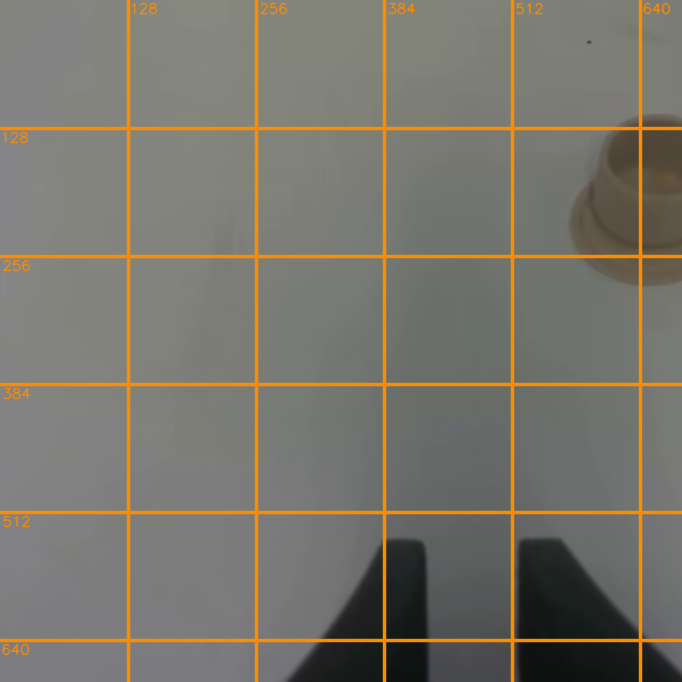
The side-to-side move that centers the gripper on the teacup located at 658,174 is 5 cm to the right.
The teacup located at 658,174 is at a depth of 18 cm.
